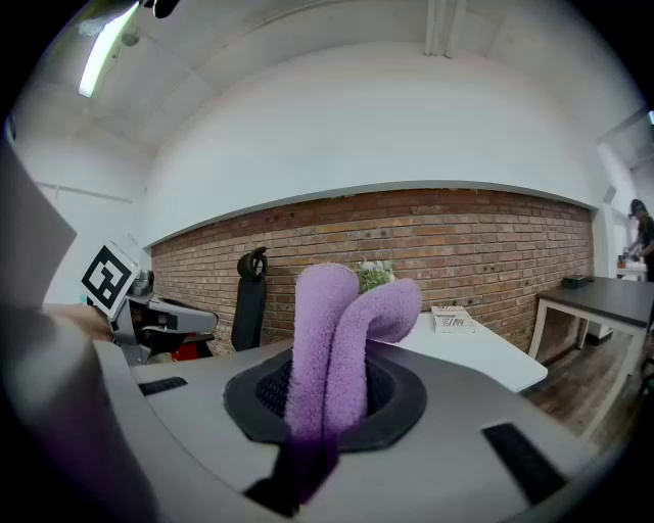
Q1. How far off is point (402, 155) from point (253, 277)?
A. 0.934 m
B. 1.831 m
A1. A

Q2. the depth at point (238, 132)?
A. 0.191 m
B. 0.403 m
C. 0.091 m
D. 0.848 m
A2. D

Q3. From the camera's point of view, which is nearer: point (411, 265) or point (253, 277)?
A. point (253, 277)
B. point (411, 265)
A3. A

